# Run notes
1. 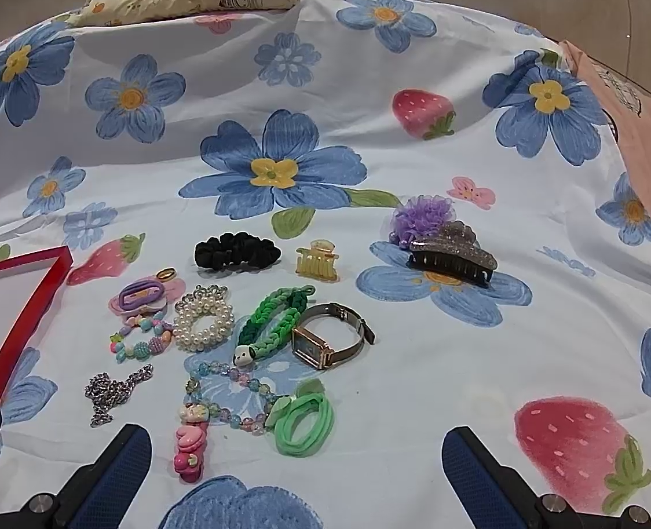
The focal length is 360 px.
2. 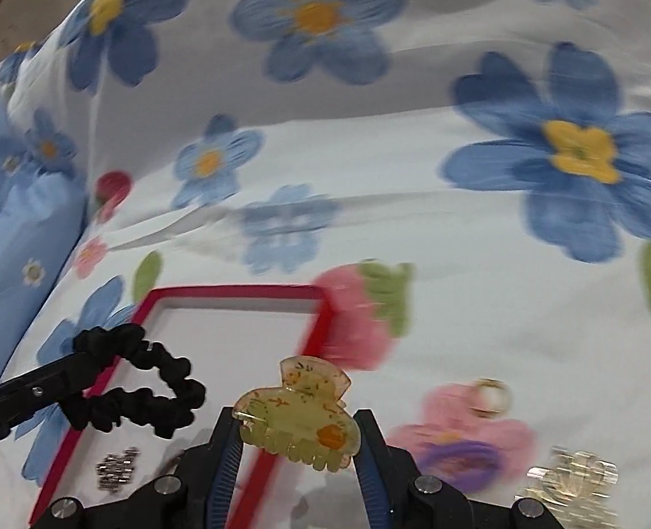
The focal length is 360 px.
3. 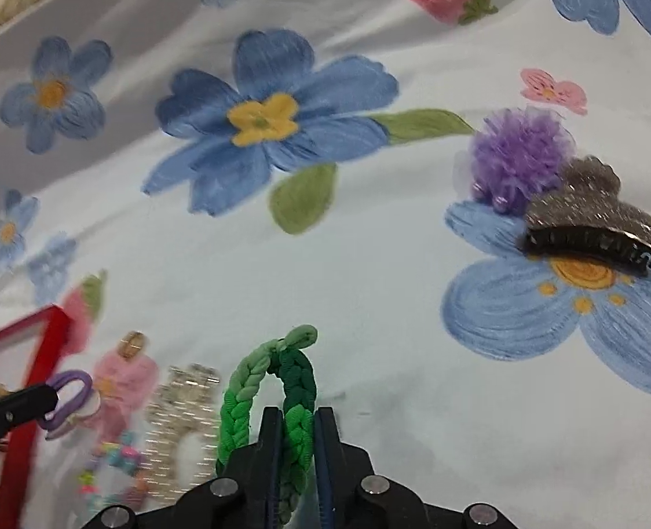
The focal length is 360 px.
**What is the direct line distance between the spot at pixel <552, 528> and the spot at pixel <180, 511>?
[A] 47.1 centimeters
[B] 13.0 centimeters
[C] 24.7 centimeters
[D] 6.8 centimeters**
B

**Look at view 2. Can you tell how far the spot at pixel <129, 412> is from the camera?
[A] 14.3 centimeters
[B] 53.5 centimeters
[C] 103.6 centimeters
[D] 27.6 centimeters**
A

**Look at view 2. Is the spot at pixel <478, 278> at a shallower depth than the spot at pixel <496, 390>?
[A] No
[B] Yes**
A

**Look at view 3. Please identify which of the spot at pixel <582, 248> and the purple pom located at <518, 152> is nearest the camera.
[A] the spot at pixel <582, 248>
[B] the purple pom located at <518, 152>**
A

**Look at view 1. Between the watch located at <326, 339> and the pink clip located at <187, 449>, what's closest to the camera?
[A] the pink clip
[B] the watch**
A

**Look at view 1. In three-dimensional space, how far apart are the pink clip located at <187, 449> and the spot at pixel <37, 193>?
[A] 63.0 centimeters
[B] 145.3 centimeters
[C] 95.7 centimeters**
A

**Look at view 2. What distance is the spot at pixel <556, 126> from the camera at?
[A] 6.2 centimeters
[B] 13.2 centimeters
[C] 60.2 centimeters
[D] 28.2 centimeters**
D

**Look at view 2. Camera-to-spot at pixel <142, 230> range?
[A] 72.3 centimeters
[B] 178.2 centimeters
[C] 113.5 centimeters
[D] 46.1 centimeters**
D

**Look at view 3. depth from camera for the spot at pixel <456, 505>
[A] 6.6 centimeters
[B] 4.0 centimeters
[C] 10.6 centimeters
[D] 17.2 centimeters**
C

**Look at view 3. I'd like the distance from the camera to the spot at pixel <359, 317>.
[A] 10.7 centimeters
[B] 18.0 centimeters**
B

